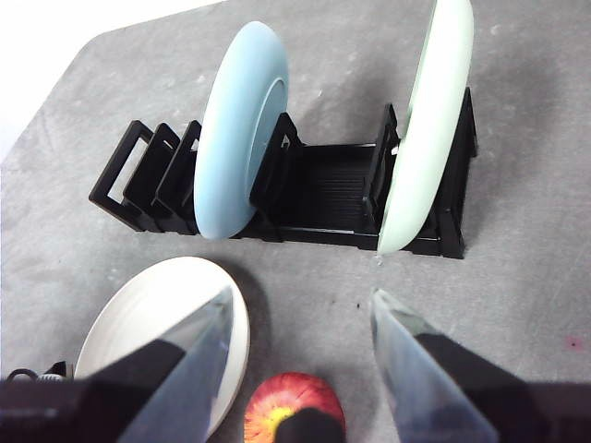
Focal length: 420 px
which way to slide the plate at (247,101) so it lines up with the gripper, left or right in the photo?
Right.

To put the apple at the plate at (247,101), which way in the frame must it move? Answer with up or down.
Up.

